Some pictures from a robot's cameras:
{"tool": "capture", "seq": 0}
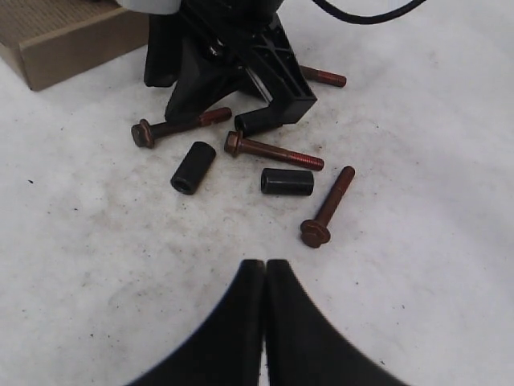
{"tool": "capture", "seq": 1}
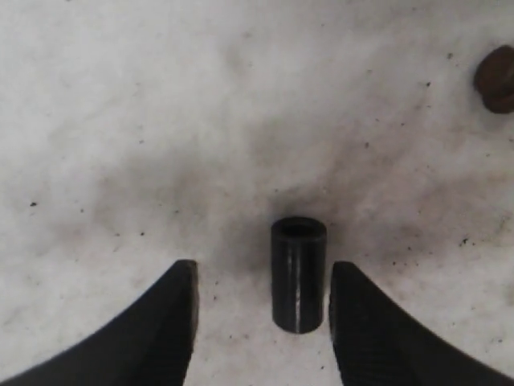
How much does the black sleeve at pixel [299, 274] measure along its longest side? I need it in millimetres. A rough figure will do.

37

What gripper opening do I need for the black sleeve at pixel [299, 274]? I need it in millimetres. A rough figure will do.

16

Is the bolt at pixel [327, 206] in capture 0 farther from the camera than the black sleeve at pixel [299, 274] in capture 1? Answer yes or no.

yes

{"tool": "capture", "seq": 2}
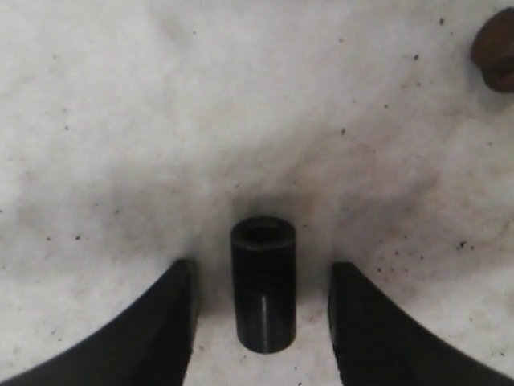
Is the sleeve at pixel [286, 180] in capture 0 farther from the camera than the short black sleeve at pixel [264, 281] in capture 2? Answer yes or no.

yes

